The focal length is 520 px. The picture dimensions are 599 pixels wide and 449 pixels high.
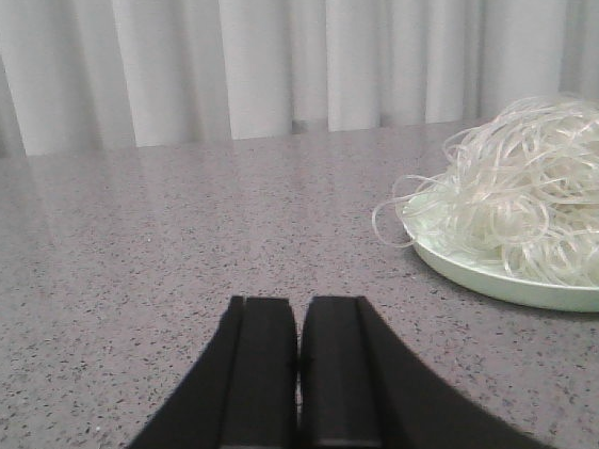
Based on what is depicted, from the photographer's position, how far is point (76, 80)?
692 millimetres

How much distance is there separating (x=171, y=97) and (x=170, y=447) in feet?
2.234

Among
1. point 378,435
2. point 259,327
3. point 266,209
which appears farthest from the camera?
point 266,209

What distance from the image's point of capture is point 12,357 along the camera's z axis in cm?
28.4

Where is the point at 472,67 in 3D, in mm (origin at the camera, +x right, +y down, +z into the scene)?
(233, -210, 699)

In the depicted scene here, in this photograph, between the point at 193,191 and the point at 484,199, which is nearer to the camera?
the point at 484,199

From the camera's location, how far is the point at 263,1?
0.648 metres

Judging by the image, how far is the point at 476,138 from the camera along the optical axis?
0.338 meters

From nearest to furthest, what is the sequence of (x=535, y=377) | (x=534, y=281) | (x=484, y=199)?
(x=535, y=377)
(x=534, y=281)
(x=484, y=199)

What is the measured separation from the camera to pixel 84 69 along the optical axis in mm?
692

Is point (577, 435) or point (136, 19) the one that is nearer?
point (577, 435)

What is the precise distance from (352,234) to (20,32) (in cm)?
51.1

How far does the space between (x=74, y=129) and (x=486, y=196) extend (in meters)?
0.593

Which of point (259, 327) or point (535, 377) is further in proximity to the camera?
point (535, 377)

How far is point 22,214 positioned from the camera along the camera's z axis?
0.497m

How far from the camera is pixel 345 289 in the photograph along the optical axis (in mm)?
317

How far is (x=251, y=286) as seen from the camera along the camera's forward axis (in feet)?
1.087

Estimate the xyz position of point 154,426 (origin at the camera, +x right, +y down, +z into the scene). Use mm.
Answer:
(-20, 27, 72)

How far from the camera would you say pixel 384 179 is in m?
0.498

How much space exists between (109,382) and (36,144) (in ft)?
1.776

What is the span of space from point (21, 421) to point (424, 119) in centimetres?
60.5

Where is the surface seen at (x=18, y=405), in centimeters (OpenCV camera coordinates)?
(-13.1, 8.4, 24.8)

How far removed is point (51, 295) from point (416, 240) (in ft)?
0.779
